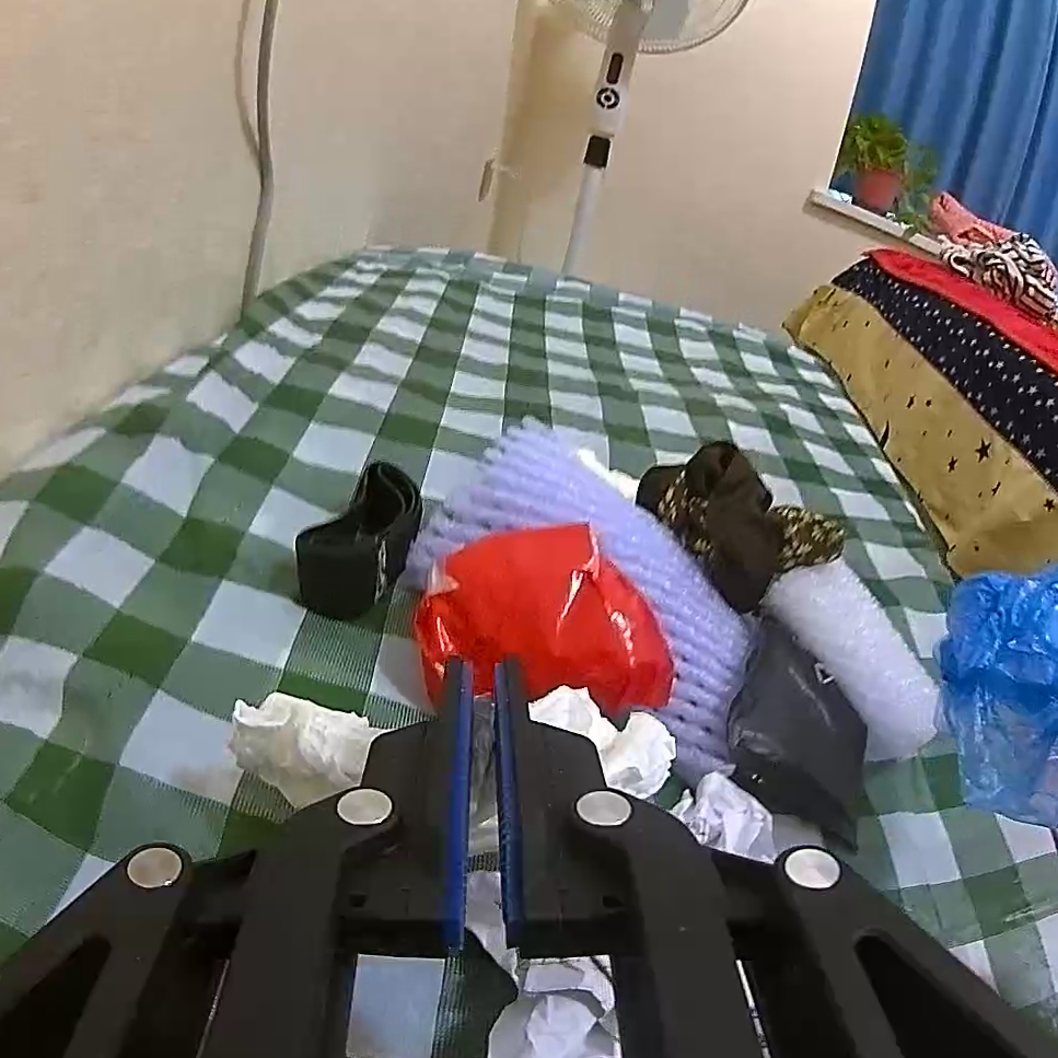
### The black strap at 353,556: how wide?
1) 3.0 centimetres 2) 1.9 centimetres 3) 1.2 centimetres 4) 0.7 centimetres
1

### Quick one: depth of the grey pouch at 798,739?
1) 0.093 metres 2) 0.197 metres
2

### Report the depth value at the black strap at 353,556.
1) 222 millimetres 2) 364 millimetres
1

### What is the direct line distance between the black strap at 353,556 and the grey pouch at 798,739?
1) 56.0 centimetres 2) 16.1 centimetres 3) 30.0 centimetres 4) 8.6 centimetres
2

